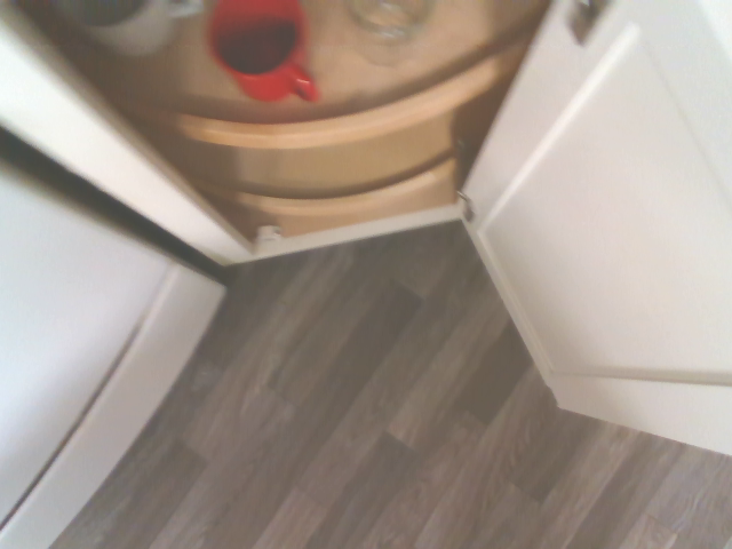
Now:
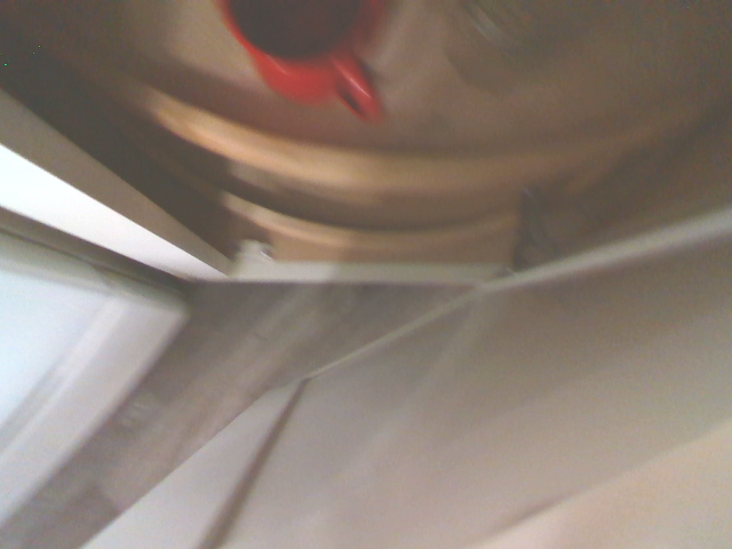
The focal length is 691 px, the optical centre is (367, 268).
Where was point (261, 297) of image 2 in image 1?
[281, 273]
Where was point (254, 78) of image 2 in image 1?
[238, 94]
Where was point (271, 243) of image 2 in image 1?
[279, 224]
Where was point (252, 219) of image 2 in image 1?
[261, 208]
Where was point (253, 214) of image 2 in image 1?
[261, 203]
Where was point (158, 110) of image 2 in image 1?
[183, 125]
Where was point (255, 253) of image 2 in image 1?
[269, 234]
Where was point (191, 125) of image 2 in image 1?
[204, 129]
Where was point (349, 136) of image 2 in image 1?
[305, 117]
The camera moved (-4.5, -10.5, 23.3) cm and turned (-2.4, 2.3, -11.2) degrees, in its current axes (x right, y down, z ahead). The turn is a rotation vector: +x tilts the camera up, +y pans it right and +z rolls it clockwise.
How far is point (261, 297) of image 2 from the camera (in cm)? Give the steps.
Match in image 1: (281, 273)
Lens distortion: small
Corrected for the turn = (281, 273) rotated by (2.4, -2.3, 11.2) degrees = (256, 225)
Parallax in y = 225 − 297 = -72 px
Pixels from centre = 225 − 268 = -43 px
Depth = (focal length × move down − pixels from centre × move ahead) / parallax = (691 × (-10.5) − (-43) × 23.3) / (-72) = (-7255.5 − (-1001.9)) / (-72) = -6253.6 / (-72) = 86.9 cm
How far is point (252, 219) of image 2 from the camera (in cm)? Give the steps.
Match in image 1: (261, 208)
Lens distortion: small
Corrected for the turn = (261, 208) rotated by (2.4, -2.3, 11.2) degrees = (249, 156)
Parallax in y = 156 − 219 = -63 px
Pixels from centre = 156 − 268 = -112 px
Depth = (focal length × move down − pixels from centre × move ahead) / parallax = (691 × (-10.5) − (-112) × 23.3) / (-63) = (-7255.5 − (-2609.6)) / (-63) = -4645.9 / (-63) = 73.7 cm
